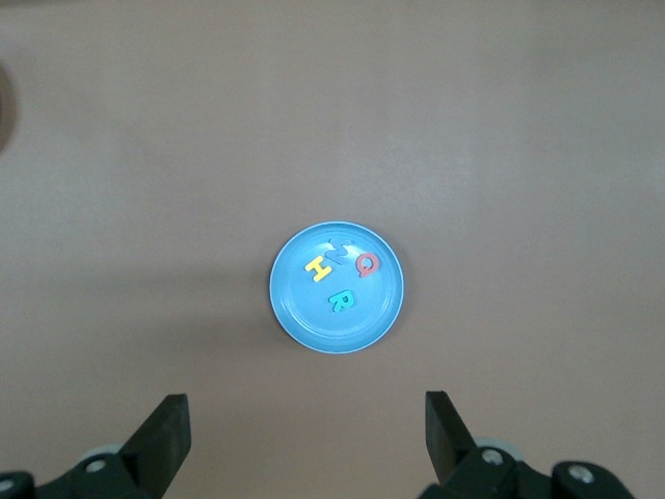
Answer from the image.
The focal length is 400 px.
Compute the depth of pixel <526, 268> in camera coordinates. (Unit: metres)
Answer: 0.613 m
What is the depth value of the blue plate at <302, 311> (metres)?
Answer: 0.614 m
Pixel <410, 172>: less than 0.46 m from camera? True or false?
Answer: false
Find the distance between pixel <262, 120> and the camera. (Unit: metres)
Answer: 0.600 m
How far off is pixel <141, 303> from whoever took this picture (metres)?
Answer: 0.621 m
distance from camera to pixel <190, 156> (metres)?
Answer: 0.604 m
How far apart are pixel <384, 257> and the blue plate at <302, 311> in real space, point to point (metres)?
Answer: 0.149 m
